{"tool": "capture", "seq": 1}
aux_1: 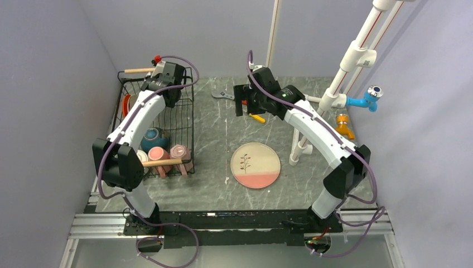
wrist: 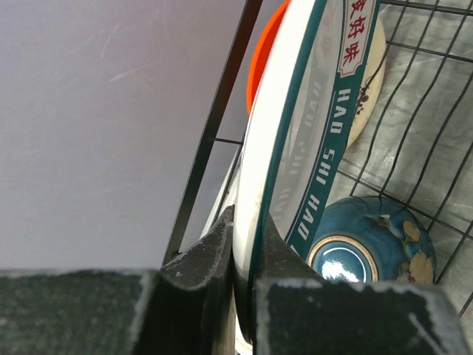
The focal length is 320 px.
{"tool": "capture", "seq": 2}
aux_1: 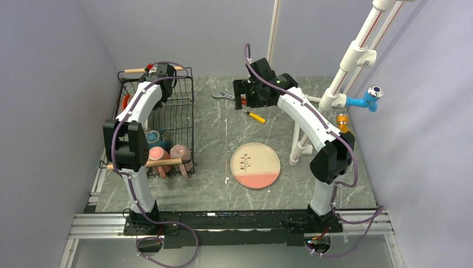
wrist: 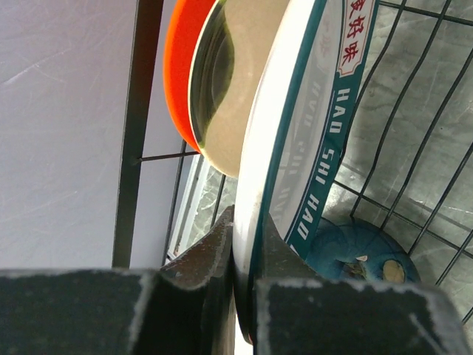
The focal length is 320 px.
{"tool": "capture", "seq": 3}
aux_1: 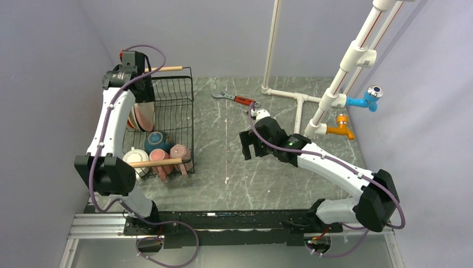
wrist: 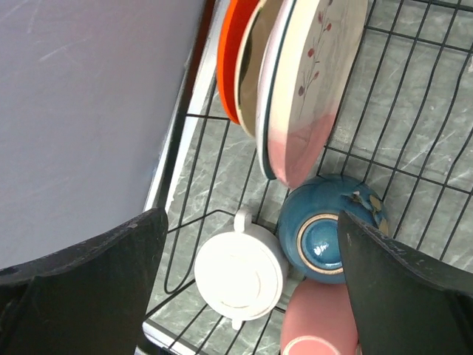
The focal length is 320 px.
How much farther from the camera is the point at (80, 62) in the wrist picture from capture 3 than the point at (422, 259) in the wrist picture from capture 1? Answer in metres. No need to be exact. 0.07 m
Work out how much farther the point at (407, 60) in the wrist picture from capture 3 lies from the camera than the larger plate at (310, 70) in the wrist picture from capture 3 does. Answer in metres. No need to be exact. 0.12 m
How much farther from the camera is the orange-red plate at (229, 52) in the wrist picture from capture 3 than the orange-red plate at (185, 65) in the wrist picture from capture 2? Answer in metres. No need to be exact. 0.08 m
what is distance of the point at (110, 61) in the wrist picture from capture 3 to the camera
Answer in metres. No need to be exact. 0.35 m
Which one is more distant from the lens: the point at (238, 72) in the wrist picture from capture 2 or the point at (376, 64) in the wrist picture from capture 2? The point at (376, 64) in the wrist picture from capture 2
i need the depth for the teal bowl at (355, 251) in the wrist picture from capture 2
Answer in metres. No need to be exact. 0.21 m
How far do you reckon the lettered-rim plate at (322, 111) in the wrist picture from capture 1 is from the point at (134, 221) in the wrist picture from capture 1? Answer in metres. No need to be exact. 0.36 m
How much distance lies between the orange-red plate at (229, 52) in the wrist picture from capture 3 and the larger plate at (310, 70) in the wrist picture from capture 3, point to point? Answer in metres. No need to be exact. 0.08 m
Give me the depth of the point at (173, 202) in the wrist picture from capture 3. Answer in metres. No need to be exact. 0.46 m
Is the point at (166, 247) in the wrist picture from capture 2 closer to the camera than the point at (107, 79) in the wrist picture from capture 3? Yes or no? No
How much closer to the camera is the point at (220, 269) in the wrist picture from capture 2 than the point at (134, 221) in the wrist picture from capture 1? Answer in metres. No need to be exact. 0.36 m
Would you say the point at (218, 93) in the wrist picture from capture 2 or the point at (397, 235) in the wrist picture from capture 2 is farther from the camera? The point at (397, 235) in the wrist picture from capture 2
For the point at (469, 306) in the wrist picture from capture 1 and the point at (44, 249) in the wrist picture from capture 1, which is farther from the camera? The point at (44, 249) in the wrist picture from capture 1
